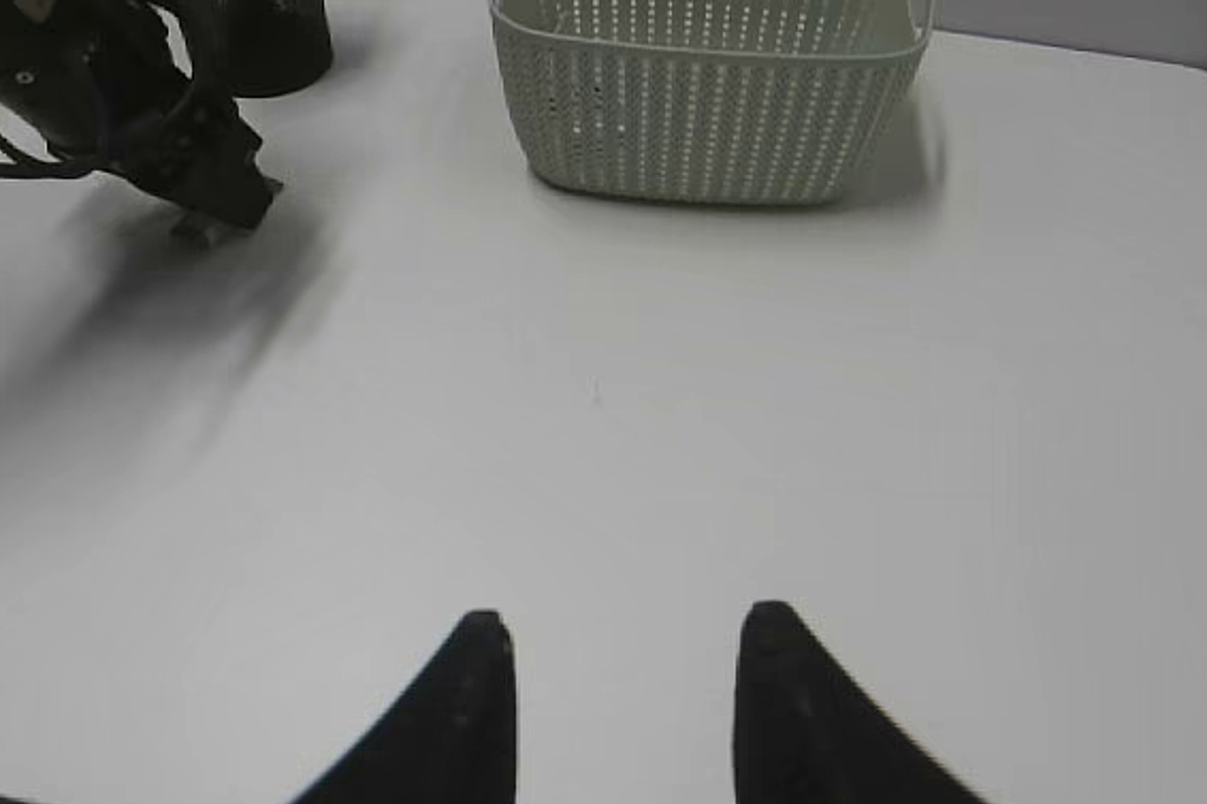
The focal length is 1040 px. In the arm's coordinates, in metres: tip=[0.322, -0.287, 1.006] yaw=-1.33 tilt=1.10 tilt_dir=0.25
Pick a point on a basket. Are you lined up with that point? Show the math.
Basket: pixel (691, 101)
Where the gripper would land if it went straight down: below the picture
Error right in the picture ~ 0.033 m
Error up in the picture ~ 0.378 m
Picture right, in the arm's axes = (cos(yaw), sin(yaw)) = (cos(-1.33), sin(-1.33)) = (0.238, -0.971)
Picture up, in the arm's axes = (-sin(yaw), cos(yaw)) = (0.971, 0.238)
Move = error right * picture right + error up * picture up = 0.033 * (0.238, -0.971) + 0.378 * (0.971, 0.238) = (0.375, 0.058) m
New position = tip + move = (0.322, -0.287) + (0.375, 0.058) = (0.697, -0.229) m
Distance to move = sqrt(0.375**2 + 0.058**2) = 0.379 m
Lined up (within 0.02 m)? 0.379 >= 0.02, so no
